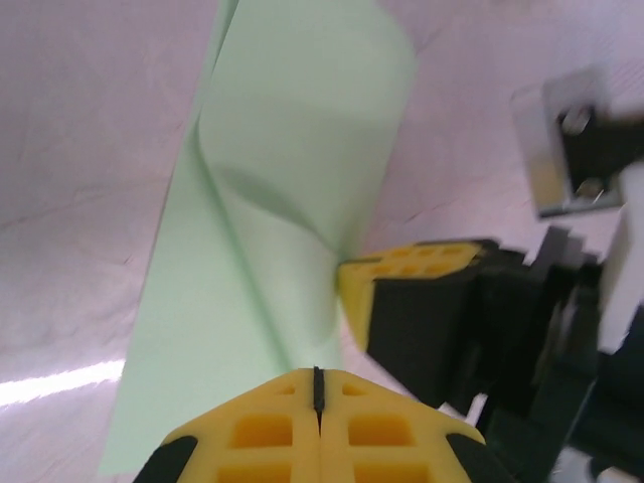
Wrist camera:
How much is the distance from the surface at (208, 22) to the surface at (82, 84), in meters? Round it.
The distance is about 0.05 m.
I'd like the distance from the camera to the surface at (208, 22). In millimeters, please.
134 mm or so.
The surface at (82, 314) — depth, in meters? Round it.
The camera is 0.13 m from the surface at (82, 314).
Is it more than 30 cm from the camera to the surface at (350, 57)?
No.
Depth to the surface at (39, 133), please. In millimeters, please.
Maybe 111 mm.
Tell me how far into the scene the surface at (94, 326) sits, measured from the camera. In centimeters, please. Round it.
It's about 13 cm away.
